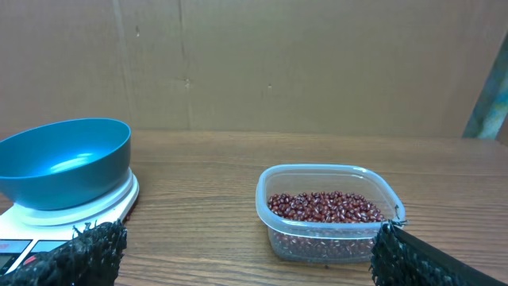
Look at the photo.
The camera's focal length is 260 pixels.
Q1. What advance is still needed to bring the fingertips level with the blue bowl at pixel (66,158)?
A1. About 28.2 cm.

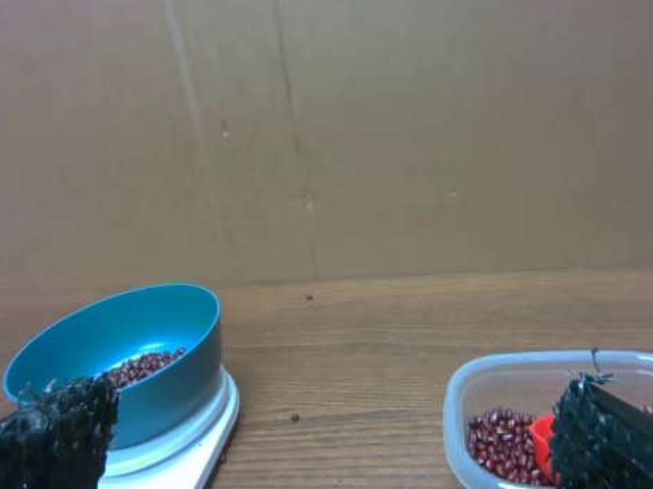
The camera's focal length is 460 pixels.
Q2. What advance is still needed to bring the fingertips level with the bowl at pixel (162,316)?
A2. About 30.5 cm.

